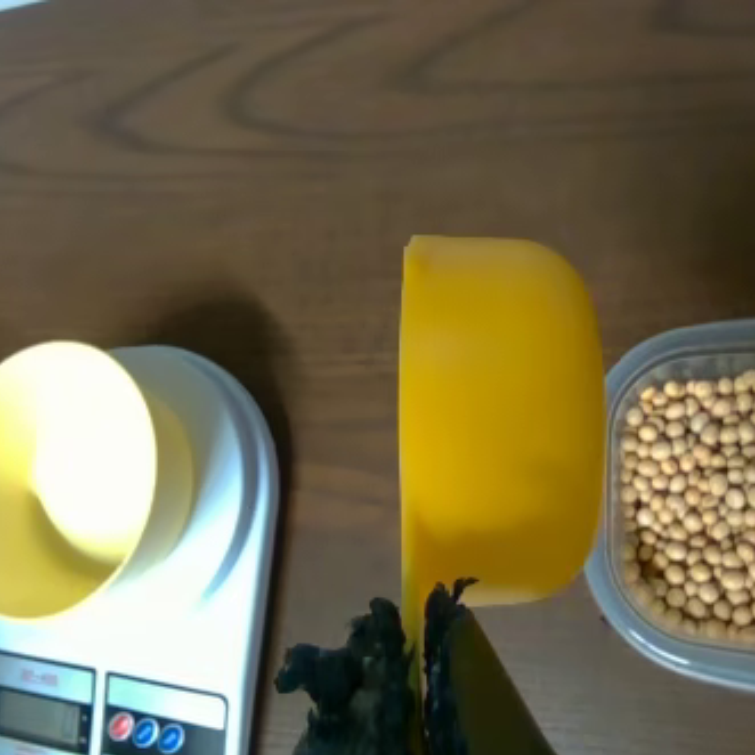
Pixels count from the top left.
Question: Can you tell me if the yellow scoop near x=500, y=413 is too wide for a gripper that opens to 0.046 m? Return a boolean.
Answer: False

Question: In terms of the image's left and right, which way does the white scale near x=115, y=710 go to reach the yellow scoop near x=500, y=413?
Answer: Right

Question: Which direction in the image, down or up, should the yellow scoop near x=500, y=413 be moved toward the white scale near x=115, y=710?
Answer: Down

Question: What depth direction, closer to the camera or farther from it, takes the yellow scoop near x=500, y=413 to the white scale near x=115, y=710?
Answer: Farther

